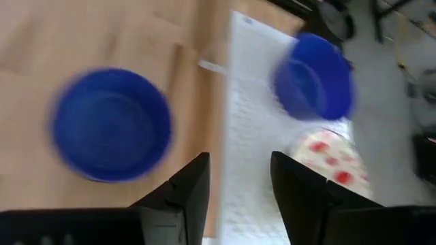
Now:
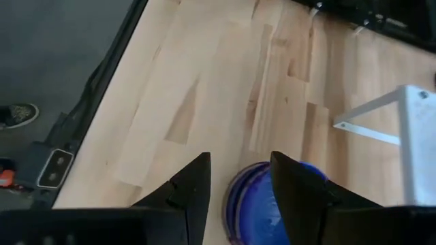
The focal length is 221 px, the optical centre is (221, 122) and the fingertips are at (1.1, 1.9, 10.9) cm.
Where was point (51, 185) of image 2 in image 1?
out of view
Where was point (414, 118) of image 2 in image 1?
[238, 37]
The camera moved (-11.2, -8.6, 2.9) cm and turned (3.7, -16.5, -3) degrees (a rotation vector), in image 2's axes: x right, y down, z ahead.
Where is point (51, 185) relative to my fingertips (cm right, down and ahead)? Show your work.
In image 1: out of view, so can't triangulate
Estimated depth ~ 24.8 cm
Right of the camera ~ -19.3 cm
Down from the camera ~ 7.1 cm
From the fingertips = (right, down, depth) - fingertips = (-19.3, 7.1, 24.8) - (1.1, 1.9, 10.9) = (-20.4, 5.2, 13.9) cm
Would closing now pinch that exact spot? no
